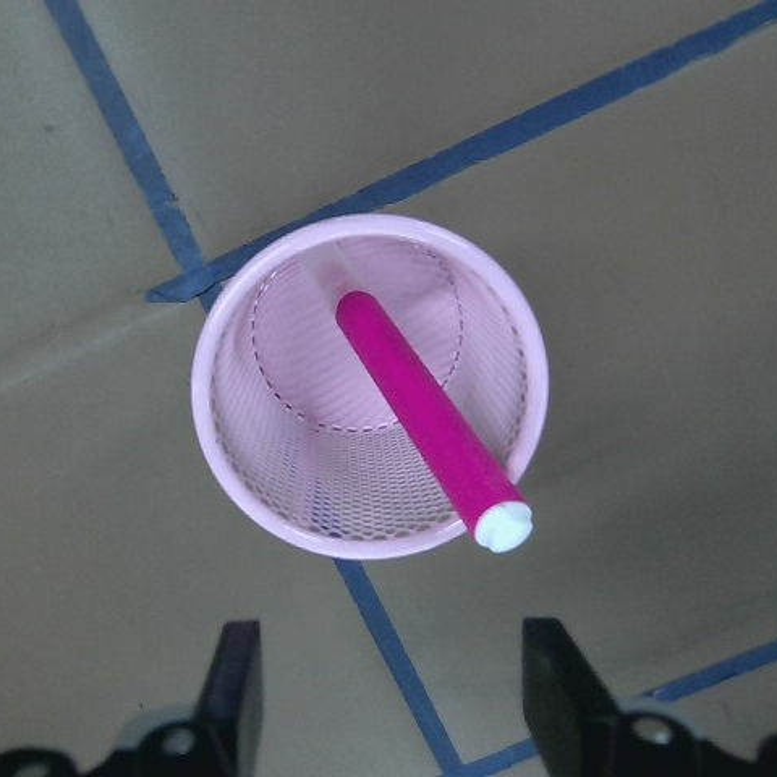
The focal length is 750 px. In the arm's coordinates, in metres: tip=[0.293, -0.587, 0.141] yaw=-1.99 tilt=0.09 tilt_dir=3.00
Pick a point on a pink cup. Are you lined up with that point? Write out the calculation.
Pink cup: at (308, 449)
Where the gripper would land: (375, 571)
Offset right in the picture ≈ -0.018 m
Offset up in the picture ≈ 0.017 m
Picture right, in the arm's axes = (cos(yaw), sin(yaw)) = (cos(-1.99), sin(-1.99)) = (-0.407, -0.913)
Picture up, in the arm's axes = (-sin(yaw), cos(yaw)) = (0.913, -0.407)
Move = offset right * picture right + offset up * picture up = -0.018 * (-0.407, -0.913) + 0.017 * (0.913, -0.407) = (0.023, 0.010) m
Goal = tip + move = (0.293, -0.587) + (0.023, 0.010) = (0.316, -0.577) m
Distance to move = sqrt(0.023^2 + 0.010^2) = 0.025 m
Lined up (within 0.02 m)? 0.025 >= 0.02, so no
